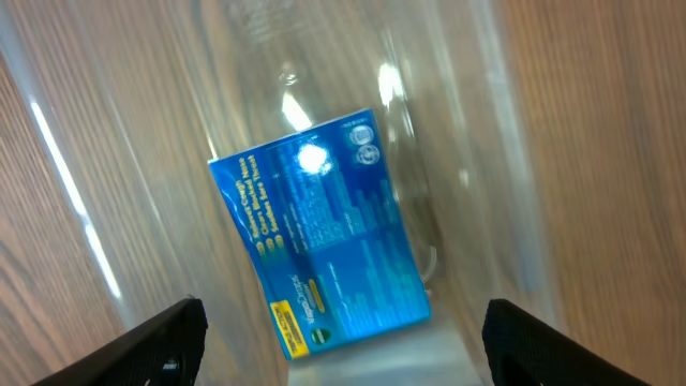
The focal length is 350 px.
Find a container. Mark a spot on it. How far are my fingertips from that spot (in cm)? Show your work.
Where the fingertips would meet: pixel (339, 319), depth ≈ 9.5 cm
Container: pixel (165, 84), depth ≈ 19.4 cm
Ahead = object depth - fingertip depth = 19.4 - 9.5 = 9.9 cm
Right of the fingertips ≈ -9.7 cm
Down from the fingertips ≈ -9.5 cm
Straight-line distance = √(ahead² + right² + down²) = √(9.9² + (-9.7)² + (-9.5)²) = 16.8 cm
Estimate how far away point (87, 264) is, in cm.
21.0
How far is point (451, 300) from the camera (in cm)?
21.5
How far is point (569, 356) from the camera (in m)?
0.062
